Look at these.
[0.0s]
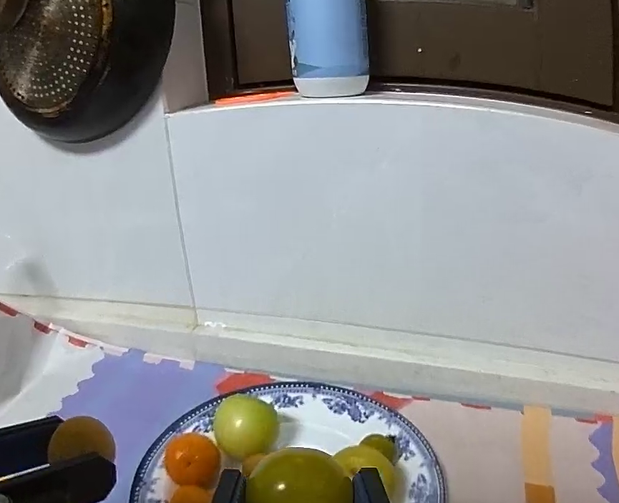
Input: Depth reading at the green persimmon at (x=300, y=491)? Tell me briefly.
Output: The depth of the green persimmon at (x=300, y=491) is 10.0 centimeters.
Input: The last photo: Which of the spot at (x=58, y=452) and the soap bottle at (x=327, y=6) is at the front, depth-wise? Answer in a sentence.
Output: Weighing the spot at (x=58, y=452) against the soap bottle at (x=327, y=6) for camera distance, the nearer is the spot at (x=58, y=452).
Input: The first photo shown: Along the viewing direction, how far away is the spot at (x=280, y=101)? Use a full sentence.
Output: The camera's distance to the spot at (x=280, y=101) comes out to 32.4 centimeters.
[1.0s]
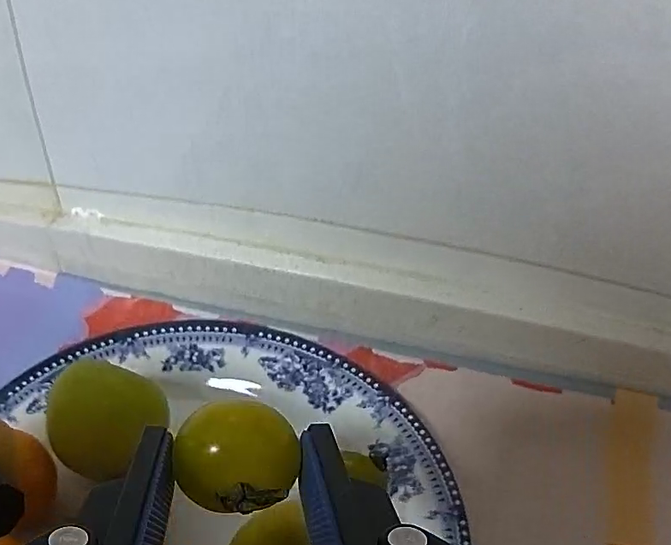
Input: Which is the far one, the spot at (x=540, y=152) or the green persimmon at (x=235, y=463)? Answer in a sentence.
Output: Between the spot at (x=540, y=152) and the green persimmon at (x=235, y=463), the more distant from the lens is the spot at (x=540, y=152).
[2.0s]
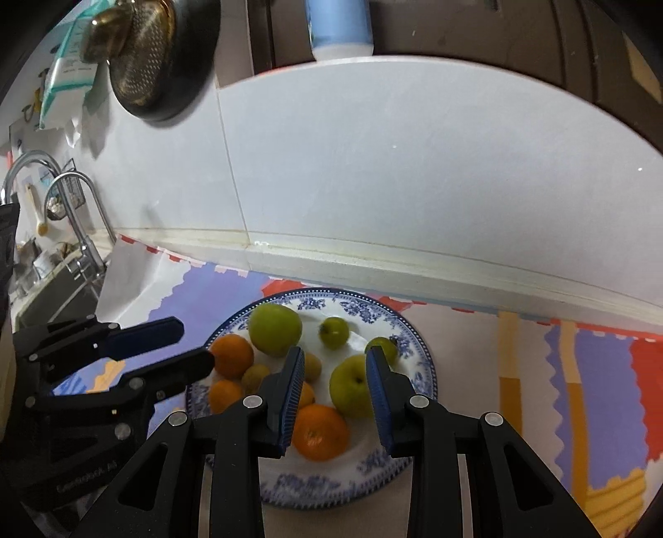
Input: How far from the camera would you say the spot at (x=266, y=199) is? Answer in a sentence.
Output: The image puts the spot at (x=266, y=199) at a depth of 27.0 centimeters.
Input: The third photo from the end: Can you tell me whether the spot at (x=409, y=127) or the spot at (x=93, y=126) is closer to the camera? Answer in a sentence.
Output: Comparing the spot at (x=409, y=127) with the spot at (x=93, y=126), the nearer to the camera is the spot at (x=409, y=127).
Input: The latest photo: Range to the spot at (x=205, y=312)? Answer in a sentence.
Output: The spot at (x=205, y=312) appears at a camera distance of 28.7 centimeters.
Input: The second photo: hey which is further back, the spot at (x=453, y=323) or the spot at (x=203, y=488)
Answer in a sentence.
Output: Of the spot at (x=453, y=323) and the spot at (x=203, y=488), the one sitting further away is the spot at (x=453, y=323).
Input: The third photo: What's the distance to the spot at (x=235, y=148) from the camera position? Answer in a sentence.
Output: The camera is separated from the spot at (x=235, y=148) by 23.7 centimeters.
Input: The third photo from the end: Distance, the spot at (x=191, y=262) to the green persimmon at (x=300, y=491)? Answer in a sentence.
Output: Going straight from the spot at (x=191, y=262) to the green persimmon at (x=300, y=491) covers 32.0 centimeters.
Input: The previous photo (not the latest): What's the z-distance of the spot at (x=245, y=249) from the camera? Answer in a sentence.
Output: The range from the camera to the spot at (x=245, y=249) is 25.0 centimeters.
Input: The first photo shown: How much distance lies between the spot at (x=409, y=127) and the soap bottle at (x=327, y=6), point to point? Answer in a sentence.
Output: Measured in 3D, the distance from the spot at (x=409, y=127) to the soap bottle at (x=327, y=6) is 10.9 centimeters.
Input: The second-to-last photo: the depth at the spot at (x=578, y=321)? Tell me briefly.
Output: The spot at (x=578, y=321) sits 22.1 centimeters from the camera.
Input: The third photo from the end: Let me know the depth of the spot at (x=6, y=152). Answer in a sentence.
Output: The camera is separated from the spot at (x=6, y=152) by 41.6 centimeters.
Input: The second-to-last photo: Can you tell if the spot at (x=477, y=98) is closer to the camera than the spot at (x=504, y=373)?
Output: Yes.
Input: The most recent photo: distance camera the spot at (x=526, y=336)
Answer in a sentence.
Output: The spot at (x=526, y=336) appears at a camera distance of 21.1 centimeters.
